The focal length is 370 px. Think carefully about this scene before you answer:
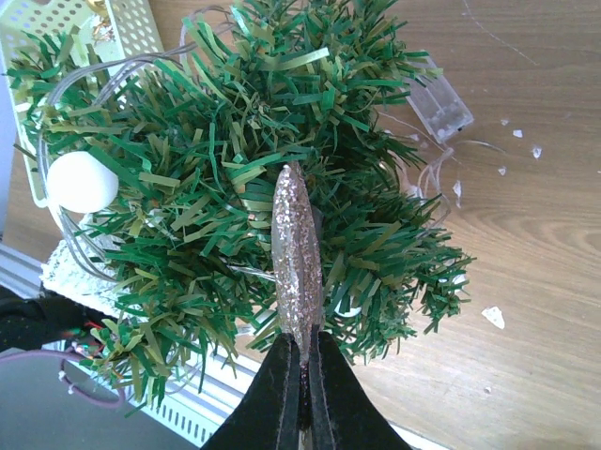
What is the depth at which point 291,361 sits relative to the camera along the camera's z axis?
0.249ft

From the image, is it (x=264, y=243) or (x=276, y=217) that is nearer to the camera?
(x=276, y=217)

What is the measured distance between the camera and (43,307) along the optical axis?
1.510 feet

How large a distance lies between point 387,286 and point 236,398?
0.345 meters

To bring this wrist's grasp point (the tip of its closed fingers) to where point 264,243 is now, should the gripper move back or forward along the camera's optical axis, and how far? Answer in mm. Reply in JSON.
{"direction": "forward", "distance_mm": 20}

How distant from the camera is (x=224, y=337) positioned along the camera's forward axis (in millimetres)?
118

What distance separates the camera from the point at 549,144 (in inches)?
11.08

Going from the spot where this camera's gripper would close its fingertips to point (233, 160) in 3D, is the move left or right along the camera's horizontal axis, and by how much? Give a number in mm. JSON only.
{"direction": "left", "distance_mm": 20}

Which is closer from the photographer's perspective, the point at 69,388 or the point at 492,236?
the point at 492,236

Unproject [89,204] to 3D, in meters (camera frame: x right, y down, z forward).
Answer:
(-0.052, -0.005, 0.090)

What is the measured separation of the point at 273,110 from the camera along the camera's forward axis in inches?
4.22

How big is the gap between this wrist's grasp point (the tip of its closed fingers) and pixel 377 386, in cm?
27.9

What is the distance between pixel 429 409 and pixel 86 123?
335 mm

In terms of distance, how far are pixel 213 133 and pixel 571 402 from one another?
325mm

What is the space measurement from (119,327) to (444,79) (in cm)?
31.2

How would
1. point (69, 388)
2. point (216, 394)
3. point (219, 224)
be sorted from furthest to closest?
point (69, 388)
point (216, 394)
point (219, 224)

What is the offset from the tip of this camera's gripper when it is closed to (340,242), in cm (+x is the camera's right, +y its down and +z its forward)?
(1.3, -2.7, 3.5)

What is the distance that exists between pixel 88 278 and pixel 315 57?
0.102m

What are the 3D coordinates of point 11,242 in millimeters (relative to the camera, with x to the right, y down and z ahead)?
(-505, 28, 632)

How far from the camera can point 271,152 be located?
0.350 feet

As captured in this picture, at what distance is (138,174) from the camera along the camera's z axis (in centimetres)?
9.5

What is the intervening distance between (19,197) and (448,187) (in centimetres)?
68.4

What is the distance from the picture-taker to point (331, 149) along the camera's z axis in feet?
0.472

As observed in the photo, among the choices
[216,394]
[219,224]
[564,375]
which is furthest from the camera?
[216,394]

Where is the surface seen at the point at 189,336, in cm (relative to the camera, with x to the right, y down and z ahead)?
(-3.1, 3.0, 10.0)

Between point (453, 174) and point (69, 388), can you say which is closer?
point (453, 174)

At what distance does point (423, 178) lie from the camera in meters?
0.322
